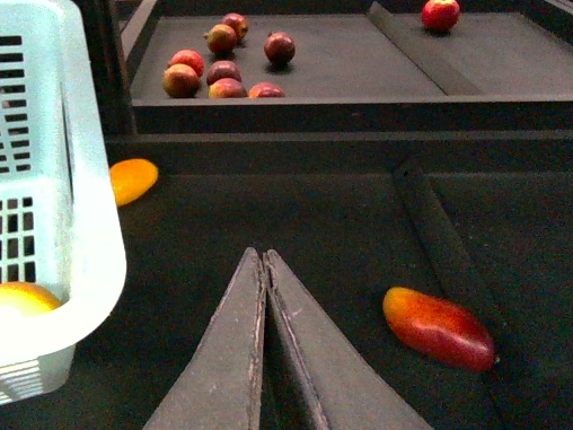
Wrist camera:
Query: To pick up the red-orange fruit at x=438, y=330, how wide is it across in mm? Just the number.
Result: 66
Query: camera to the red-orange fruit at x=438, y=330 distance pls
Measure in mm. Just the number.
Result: 483
